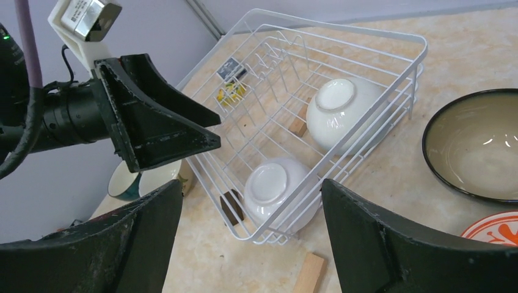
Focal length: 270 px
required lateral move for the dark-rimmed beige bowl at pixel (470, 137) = right
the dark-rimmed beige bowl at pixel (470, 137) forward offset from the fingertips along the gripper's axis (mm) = 120
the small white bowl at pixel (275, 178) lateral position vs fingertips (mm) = right 26
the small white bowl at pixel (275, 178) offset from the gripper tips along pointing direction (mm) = 113
